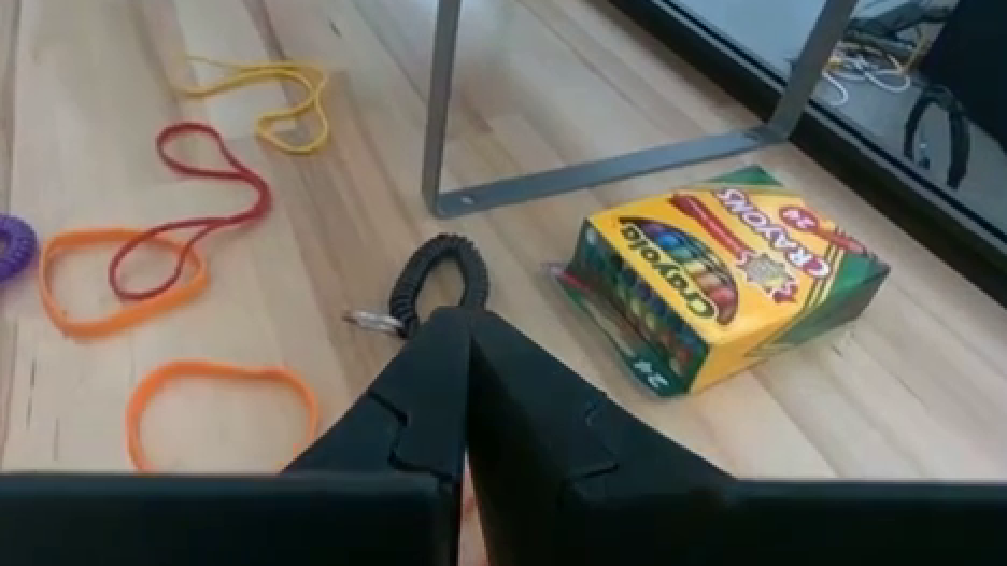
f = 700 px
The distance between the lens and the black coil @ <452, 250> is 11 in.
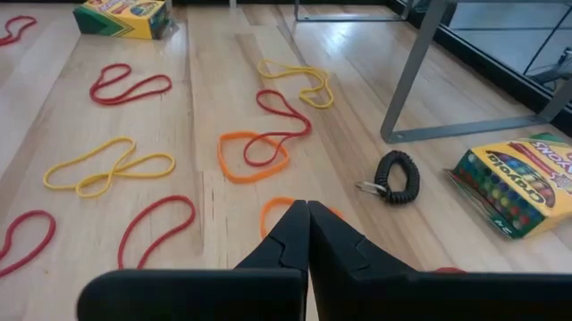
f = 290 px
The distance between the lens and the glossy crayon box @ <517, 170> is 9 in.
